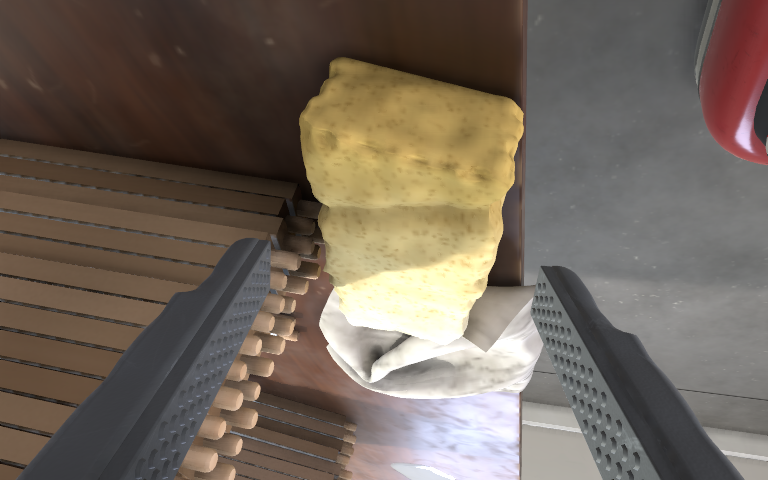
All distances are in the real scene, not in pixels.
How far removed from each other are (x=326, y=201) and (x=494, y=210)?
0.205ft

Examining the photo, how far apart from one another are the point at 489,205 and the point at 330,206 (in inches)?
2.42

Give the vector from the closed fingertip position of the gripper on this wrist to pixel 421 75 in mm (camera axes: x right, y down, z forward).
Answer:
(8, -73, 36)

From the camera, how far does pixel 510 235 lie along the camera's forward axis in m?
0.27

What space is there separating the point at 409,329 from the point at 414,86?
126 mm

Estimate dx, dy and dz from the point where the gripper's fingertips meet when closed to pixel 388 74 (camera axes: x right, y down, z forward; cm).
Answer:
(-0.4, -7.1, 2.9)

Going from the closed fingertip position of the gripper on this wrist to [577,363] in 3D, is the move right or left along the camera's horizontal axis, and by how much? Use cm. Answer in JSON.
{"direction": "right", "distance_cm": 3.9}

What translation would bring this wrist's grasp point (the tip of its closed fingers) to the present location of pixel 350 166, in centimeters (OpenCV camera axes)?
(-1.7, -3.7, 1.8)

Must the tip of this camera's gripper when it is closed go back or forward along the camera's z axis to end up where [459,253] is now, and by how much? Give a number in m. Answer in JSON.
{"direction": "forward", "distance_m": 0.042}

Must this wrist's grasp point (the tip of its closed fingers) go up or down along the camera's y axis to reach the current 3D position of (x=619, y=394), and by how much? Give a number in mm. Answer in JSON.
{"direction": "down", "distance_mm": 19}

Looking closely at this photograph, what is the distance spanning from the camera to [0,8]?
22.3cm

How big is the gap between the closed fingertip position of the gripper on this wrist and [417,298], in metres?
0.08

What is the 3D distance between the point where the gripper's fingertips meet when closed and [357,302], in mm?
97

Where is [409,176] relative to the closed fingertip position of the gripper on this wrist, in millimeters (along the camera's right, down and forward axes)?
(3, -33, 16)

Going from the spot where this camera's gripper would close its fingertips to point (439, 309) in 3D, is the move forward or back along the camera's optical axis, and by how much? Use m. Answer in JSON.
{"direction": "forward", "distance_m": 0.085}

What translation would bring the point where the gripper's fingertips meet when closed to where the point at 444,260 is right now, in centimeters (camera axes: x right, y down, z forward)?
(1.8, -0.3, 4.8)

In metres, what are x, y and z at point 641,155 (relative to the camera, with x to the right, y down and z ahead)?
(0.564, -0.185, 1.196)

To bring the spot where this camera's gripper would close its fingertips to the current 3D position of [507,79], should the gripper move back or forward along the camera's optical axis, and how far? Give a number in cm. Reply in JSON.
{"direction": "forward", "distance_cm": 2.9}

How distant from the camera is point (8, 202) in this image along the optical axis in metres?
0.27

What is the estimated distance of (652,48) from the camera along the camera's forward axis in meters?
0.99
